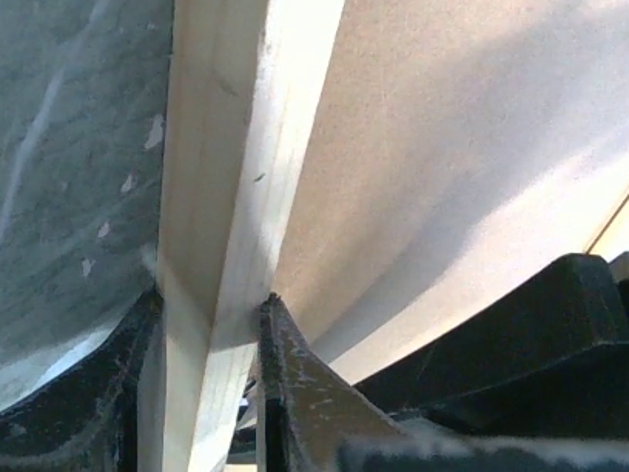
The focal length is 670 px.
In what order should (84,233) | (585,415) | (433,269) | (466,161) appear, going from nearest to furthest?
(84,233) < (585,415) < (466,161) < (433,269)

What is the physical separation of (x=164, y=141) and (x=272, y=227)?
0.083ft

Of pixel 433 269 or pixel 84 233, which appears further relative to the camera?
pixel 433 269

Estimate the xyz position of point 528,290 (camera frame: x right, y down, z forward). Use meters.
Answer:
(0.050, 0.013, 0.163)

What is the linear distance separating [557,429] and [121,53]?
136 mm

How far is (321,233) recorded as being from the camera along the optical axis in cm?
17.9

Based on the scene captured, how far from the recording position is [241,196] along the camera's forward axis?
0.112 meters

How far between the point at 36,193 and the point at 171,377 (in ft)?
0.223

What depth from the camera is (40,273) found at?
116 mm

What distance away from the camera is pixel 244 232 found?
4.68 inches

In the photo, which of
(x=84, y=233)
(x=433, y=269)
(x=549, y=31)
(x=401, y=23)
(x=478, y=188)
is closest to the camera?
(x=84, y=233)

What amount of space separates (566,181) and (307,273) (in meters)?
0.167

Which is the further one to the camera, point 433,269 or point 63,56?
point 433,269

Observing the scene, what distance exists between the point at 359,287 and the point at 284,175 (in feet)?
0.382

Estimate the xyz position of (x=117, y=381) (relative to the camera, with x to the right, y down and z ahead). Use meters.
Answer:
(-0.027, 0.020, 0.091)

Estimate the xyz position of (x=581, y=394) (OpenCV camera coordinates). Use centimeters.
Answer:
(6.3, 3.7, 16.4)

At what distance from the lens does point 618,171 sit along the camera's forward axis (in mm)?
363

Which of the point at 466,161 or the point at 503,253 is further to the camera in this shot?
the point at 503,253

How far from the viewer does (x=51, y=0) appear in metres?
0.084

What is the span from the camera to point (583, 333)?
150 millimetres

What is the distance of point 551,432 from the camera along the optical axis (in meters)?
0.172

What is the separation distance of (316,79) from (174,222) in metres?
0.042

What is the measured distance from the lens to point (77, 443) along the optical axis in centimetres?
6.8
